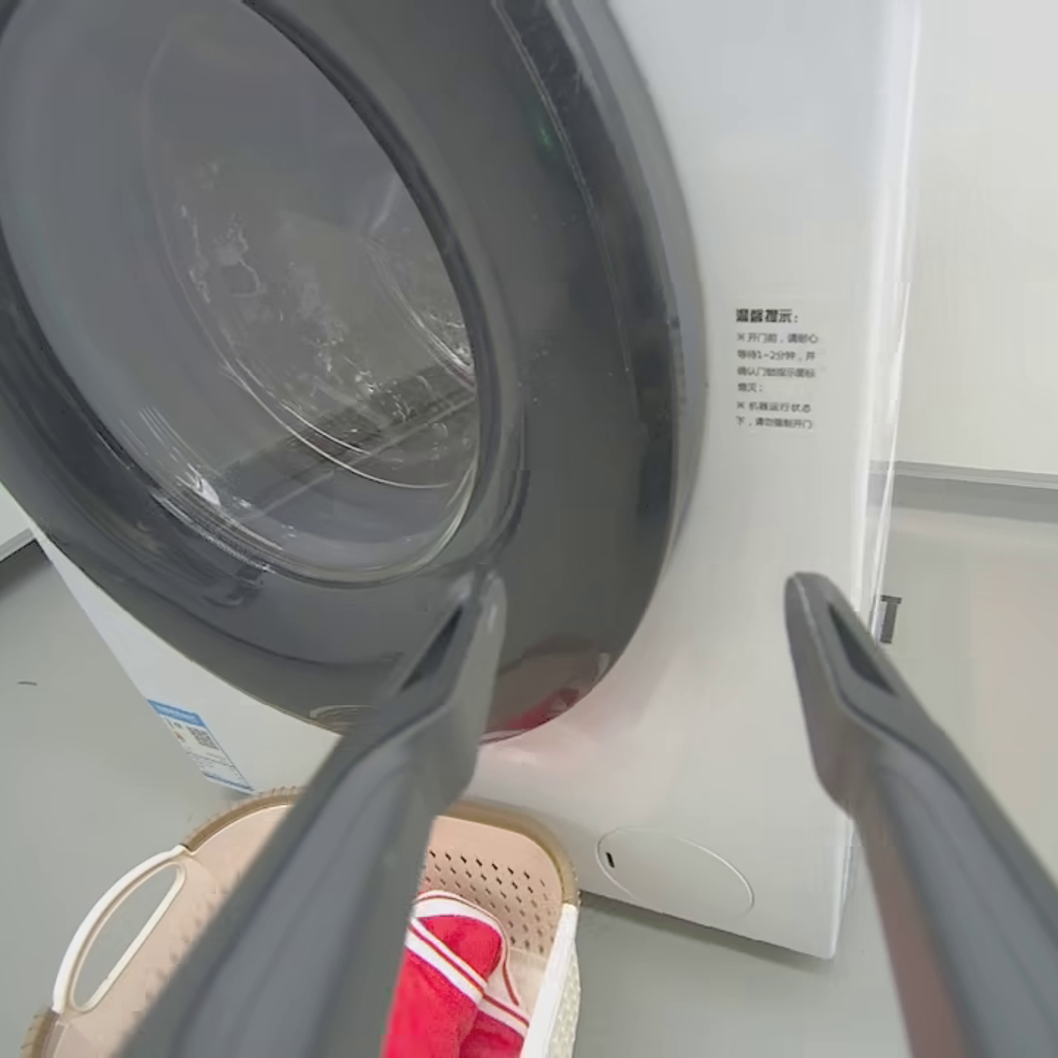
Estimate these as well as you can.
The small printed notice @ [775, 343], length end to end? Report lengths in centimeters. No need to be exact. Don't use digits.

four centimetres

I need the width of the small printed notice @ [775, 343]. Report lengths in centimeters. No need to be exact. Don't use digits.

three centimetres

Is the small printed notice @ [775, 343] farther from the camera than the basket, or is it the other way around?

the basket

